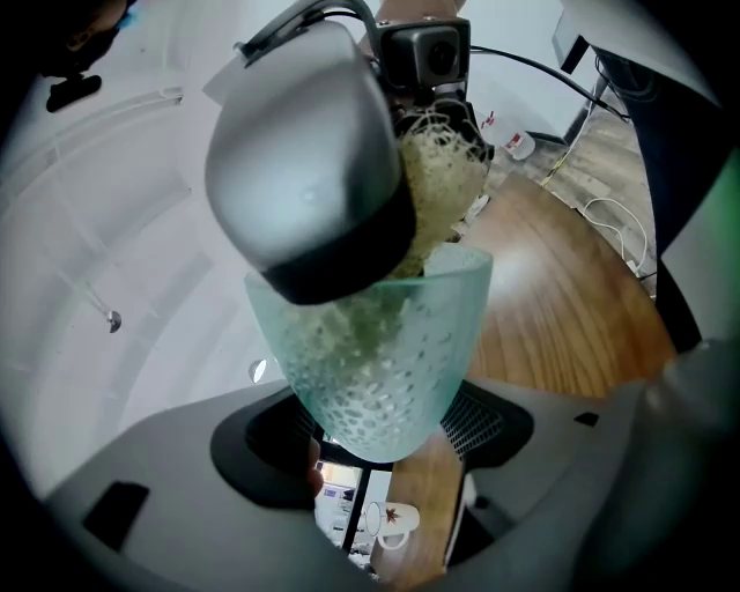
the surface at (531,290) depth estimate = 0.24 m
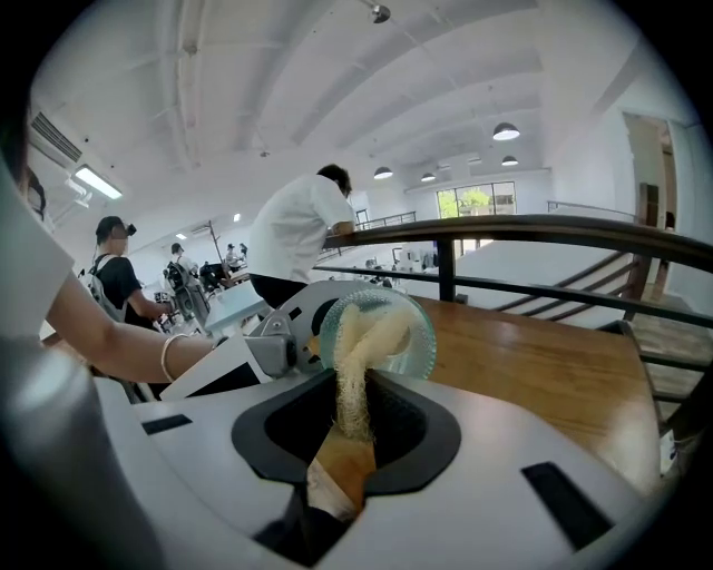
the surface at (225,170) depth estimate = 2.54 m
